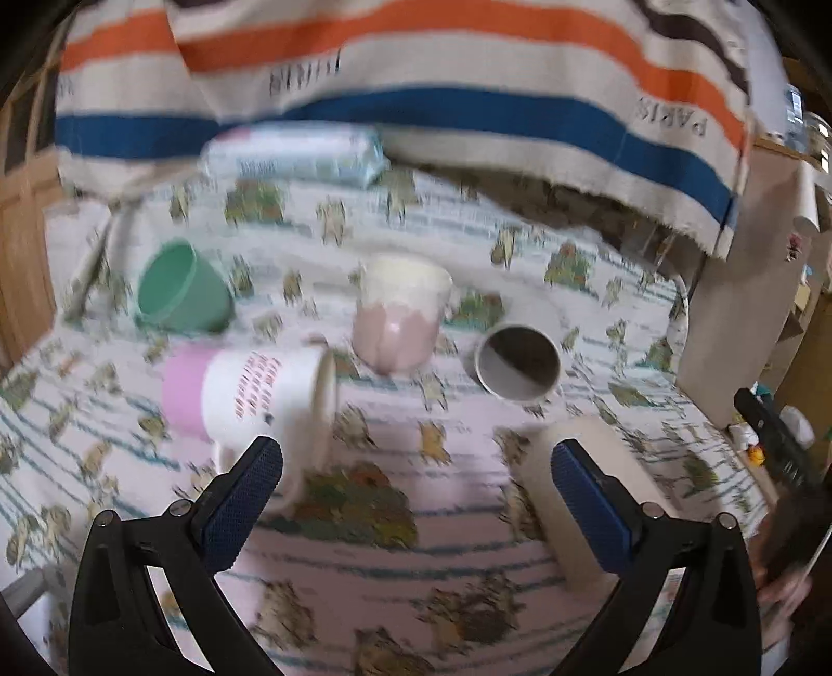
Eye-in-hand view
**Considering the gripper fingers open to 100 millimetres, is the small pink mug @ x=398, y=317 narrow enough to fit between them?**
Yep

**If the small pink mug @ x=398, y=317 stays put, which way does the green cup @ x=182, y=297 go to reach it, right or left?**
Right

**With the green cup @ x=182, y=297 as the goal, is the required motion of the grey mug @ x=518, y=364 to the left or to the right in the image?**
Left

